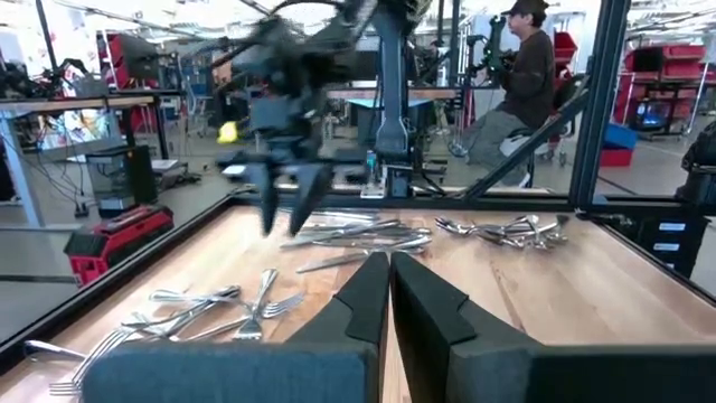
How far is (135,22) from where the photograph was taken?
13.307ft

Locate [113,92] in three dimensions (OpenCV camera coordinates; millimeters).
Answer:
(-2264, -1028, 3286)

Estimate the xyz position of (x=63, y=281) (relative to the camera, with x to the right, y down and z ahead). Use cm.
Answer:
(-172.5, 44.6, 207.8)

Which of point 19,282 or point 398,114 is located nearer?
point 398,114

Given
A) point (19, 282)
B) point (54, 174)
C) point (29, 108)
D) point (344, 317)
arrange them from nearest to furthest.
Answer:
point (344, 317), point (19, 282), point (29, 108), point (54, 174)

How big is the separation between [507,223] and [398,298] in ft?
2.04

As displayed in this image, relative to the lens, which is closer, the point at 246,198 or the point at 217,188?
the point at 246,198

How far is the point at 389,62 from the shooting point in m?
0.67

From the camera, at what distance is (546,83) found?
2.06 meters

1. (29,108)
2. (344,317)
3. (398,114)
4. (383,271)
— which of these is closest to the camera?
(344,317)

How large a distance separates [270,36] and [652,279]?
22.27 inches

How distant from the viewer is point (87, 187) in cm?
328.5

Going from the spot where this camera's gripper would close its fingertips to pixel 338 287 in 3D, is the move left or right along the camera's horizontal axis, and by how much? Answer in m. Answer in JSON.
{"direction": "left", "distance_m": 0.039}

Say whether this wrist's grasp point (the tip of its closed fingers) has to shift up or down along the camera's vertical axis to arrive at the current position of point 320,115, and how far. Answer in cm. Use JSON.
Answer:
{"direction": "up", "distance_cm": 12.6}

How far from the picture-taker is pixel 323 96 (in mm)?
459

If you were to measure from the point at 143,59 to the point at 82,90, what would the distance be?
1.00m

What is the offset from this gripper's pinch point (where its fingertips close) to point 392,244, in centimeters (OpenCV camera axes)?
(4.1, 4.6, 48.0)

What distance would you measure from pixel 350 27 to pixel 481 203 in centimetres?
41.6

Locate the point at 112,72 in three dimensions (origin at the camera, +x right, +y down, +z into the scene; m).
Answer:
(-2.454, -1.309, 3.545)

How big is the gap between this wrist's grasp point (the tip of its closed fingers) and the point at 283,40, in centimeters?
36.8

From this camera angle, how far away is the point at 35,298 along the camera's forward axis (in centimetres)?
191.5

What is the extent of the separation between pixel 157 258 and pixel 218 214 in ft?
0.65

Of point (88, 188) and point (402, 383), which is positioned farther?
point (88, 188)

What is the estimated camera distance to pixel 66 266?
2.24m

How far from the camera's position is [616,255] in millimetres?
537

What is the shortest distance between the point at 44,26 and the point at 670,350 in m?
4.74

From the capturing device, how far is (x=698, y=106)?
4.47 m
